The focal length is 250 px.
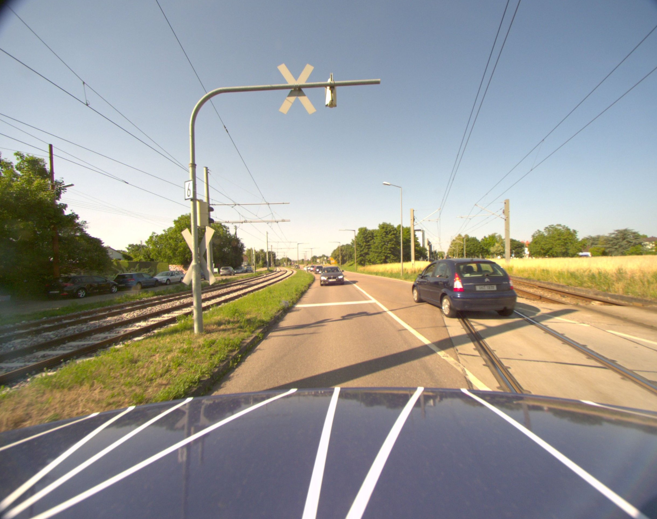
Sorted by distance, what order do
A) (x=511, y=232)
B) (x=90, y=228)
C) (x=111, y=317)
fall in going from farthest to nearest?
1. (x=511, y=232)
2. (x=90, y=228)
3. (x=111, y=317)

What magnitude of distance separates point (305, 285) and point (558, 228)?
9388 cm

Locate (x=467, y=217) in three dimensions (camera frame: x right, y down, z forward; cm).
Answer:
(1463, -438, 2527)

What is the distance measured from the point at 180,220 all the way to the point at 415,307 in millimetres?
57637

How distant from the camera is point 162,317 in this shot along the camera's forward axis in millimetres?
9555

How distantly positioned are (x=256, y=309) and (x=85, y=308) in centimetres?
943

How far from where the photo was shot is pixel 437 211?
26.4 metres

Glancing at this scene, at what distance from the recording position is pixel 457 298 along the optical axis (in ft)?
18.1

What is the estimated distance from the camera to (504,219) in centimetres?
2390

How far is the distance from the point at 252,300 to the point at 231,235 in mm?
56802

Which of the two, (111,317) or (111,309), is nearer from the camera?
(111,317)

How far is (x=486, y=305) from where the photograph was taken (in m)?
4.66

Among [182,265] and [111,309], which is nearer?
[111,309]

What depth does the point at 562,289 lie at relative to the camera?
39.1ft

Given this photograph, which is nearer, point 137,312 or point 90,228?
point 137,312

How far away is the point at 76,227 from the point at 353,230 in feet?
132

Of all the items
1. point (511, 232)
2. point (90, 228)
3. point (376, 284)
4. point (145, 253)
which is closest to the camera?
point (376, 284)

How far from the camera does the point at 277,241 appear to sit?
63.6 meters

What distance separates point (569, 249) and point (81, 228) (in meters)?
108

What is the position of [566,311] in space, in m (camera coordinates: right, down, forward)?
(7.10, 1.54, 6.99)

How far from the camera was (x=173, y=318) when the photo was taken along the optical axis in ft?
31.1

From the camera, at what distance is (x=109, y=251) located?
71.6ft

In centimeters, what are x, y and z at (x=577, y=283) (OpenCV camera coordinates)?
(1169, 111, 1101)
